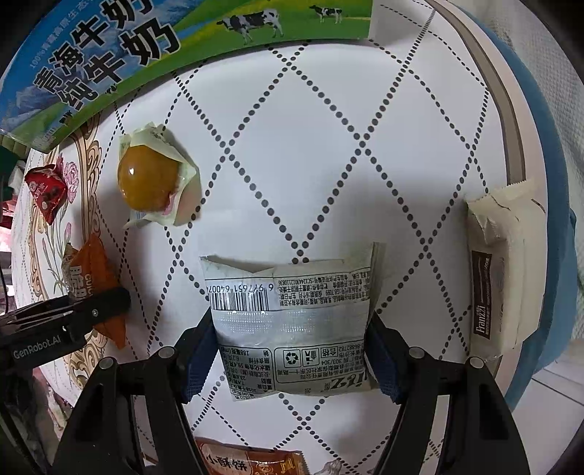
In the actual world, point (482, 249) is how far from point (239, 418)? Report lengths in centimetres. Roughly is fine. 18 cm
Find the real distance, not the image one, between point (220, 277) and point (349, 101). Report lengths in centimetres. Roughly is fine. 11 cm
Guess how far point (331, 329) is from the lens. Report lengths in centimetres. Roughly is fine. 9 cm
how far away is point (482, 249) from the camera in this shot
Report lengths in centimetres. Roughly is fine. 8 cm
